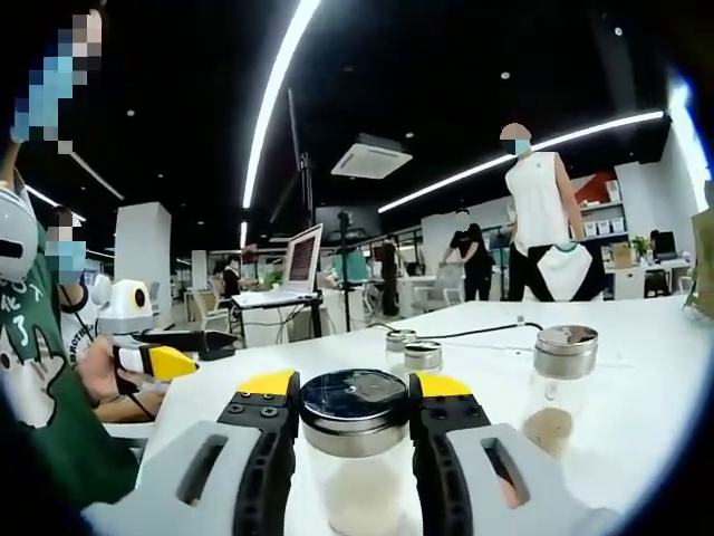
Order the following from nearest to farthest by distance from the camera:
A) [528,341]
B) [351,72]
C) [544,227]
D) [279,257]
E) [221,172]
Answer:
[528,341], [544,227], [351,72], [221,172], [279,257]

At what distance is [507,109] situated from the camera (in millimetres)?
1968

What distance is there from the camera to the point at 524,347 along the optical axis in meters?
0.371

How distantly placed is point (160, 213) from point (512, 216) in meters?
7.163

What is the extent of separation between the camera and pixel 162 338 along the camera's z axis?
220 millimetres

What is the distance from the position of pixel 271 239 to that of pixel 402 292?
3.147 meters

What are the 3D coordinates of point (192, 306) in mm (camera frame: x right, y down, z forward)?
(-3316, 799, 3954)

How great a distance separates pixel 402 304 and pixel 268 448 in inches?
168.60

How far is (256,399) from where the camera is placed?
73 millimetres

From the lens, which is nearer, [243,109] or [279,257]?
[243,109]

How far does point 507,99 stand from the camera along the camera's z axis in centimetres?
178.5

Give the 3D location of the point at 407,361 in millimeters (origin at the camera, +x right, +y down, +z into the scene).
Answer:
(60, 105, 246)

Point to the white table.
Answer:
[653,369]

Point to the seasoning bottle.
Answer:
(359,486)

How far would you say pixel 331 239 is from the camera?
2154 millimetres

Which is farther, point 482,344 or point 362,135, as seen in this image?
point 362,135

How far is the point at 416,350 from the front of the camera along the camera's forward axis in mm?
245

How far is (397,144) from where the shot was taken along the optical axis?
2.893m

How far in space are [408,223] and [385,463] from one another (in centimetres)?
595.4
